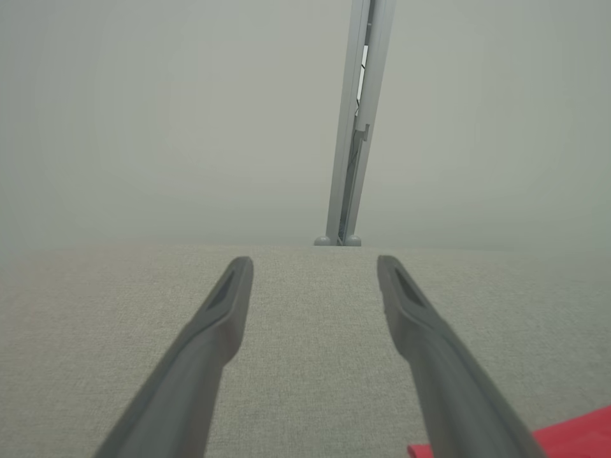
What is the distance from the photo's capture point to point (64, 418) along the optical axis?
208 mm

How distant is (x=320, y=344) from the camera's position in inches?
10.79

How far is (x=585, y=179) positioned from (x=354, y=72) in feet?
2.05

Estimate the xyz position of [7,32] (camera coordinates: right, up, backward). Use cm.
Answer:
(-52.7, 34.9, -55.6)

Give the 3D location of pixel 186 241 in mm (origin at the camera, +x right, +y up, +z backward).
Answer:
(-281, -30, -755)

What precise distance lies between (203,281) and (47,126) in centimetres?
54.6

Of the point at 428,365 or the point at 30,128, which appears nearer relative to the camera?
the point at 428,365

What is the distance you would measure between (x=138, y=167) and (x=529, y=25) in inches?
32.66

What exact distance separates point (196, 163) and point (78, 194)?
274 millimetres

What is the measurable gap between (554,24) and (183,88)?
2.379 ft

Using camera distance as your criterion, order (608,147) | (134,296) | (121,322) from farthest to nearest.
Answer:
1. (608,147)
2. (134,296)
3. (121,322)

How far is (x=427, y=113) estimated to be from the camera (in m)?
0.65

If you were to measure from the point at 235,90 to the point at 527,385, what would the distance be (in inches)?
24.84

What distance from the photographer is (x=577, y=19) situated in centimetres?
56.7

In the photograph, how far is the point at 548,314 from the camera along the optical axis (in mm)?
326

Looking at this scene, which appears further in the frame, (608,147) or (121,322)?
(608,147)

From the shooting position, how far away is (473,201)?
2.422ft

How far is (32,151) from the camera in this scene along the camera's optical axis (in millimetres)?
653

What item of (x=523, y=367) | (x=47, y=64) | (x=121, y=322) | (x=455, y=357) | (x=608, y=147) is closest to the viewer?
(x=455, y=357)

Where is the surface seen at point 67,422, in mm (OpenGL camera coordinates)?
(-161, -131, -205)

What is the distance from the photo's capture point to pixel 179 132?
64.4 cm

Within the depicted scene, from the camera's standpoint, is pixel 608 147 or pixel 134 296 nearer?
pixel 134 296

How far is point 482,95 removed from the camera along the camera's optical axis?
2.069 feet
